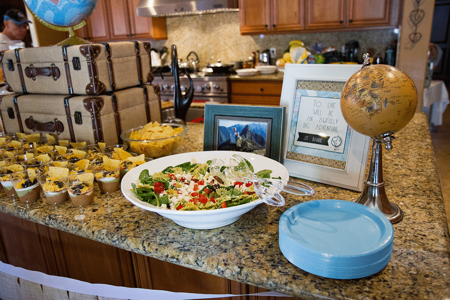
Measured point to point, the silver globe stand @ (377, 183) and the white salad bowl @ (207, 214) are 38.1cm apart.
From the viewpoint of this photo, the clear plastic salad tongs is 95.8cm away.
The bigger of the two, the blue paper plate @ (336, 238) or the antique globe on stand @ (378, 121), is the antique globe on stand.
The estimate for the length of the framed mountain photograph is 22.4cm.
